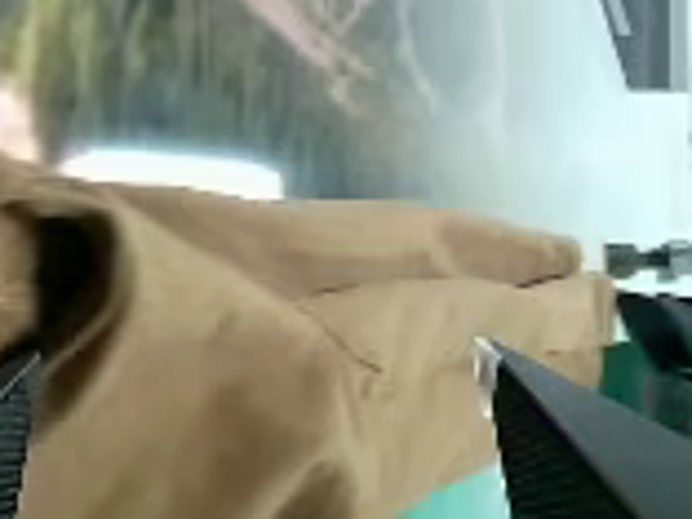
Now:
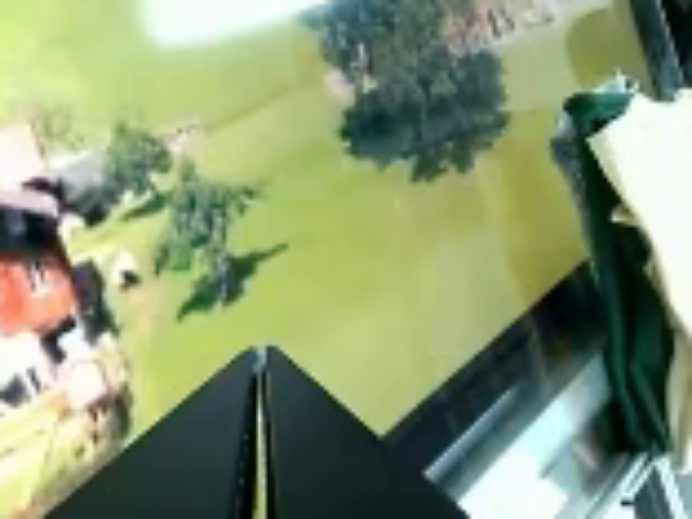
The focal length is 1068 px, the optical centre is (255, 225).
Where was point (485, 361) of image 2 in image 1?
out of view
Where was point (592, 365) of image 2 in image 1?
out of view
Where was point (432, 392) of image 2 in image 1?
out of view
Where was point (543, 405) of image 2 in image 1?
out of view
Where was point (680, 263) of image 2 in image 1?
out of view
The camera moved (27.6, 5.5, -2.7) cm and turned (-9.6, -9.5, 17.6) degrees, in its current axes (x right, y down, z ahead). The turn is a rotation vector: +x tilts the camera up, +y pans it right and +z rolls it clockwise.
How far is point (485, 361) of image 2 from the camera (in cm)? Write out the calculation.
In image 1: out of view, so can't triangulate
Estimated depth: about 80.8 cm
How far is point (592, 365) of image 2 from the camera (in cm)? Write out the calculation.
In image 1: out of view, so can't triangulate
Estimated depth: about 93.3 cm
